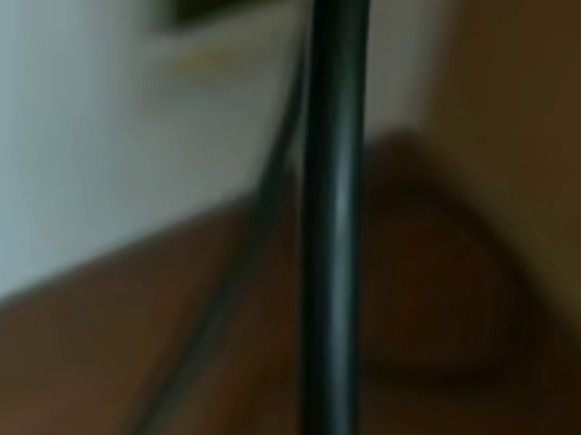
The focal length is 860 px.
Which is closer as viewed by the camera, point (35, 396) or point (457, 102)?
point (35, 396)

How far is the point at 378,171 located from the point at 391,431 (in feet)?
0.724

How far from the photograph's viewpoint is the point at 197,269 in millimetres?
626

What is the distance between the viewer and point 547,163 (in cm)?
59.2

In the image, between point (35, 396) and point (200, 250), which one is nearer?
point (35, 396)

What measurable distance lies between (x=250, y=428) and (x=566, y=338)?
0.774ft

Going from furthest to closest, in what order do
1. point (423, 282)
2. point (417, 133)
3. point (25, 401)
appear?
1. point (417, 133)
2. point (423, 282)
3. point (25, 401)

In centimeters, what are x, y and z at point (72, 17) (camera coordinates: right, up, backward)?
(-10.9, 10.1, -44.7)

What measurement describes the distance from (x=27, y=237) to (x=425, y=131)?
329 millimetres

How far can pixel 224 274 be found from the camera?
0.624m

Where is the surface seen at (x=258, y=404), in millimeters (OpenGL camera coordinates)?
(-20, -124, -567)

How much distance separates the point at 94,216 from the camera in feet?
1.911

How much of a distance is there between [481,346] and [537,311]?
0.054m

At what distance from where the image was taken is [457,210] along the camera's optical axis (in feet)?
2.205

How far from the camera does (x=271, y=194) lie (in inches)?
26.25

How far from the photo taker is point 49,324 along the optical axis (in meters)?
0.593

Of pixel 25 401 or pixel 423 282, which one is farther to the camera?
pixel 423 282

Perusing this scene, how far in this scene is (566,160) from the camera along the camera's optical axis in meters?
0.574

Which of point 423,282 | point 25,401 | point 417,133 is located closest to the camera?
point 25,401

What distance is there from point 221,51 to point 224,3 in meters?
0.037

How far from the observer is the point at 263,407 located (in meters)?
0.566

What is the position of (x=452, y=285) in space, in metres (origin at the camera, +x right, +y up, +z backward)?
(0.121, -0.050, -0.631)

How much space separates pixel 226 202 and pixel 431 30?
198mm
